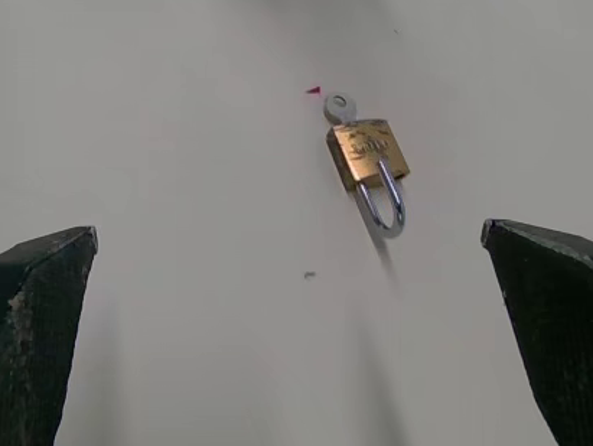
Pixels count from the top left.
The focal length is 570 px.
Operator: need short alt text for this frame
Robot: Brass padlock with key on a pale surface, between dark gripper fingers
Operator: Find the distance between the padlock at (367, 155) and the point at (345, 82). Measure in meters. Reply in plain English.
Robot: Around 0.043 metres.
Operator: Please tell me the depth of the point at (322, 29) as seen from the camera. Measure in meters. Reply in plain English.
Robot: Somewhere near 0.242 metres.
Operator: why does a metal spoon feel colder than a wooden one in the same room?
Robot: Metal conducts heat away from your hand faster than wood does, even though both are at the same temperature.
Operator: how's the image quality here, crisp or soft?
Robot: a bit soft and grainy
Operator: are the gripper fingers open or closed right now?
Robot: They're open, with a wide gap between them.
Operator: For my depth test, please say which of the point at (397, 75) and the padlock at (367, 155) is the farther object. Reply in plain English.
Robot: The point at (397, 75).
